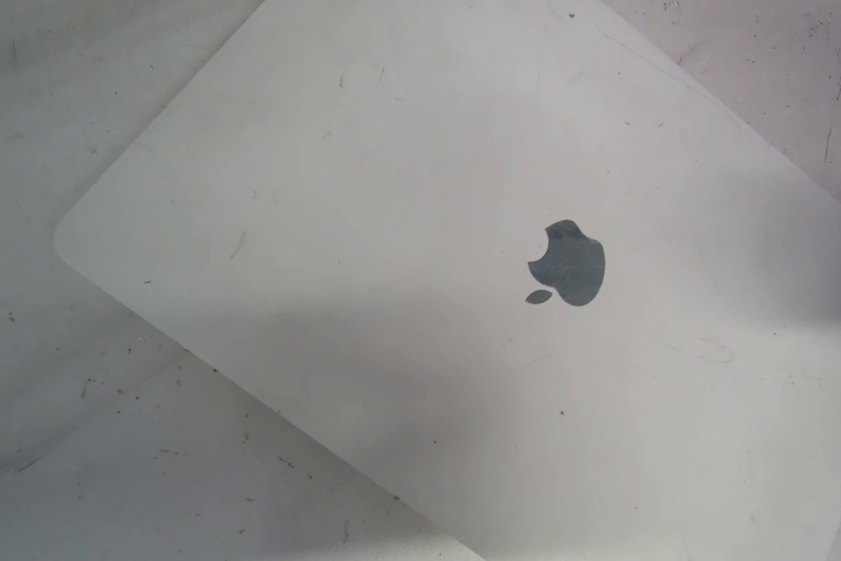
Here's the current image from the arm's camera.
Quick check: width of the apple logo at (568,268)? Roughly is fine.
26 mm.
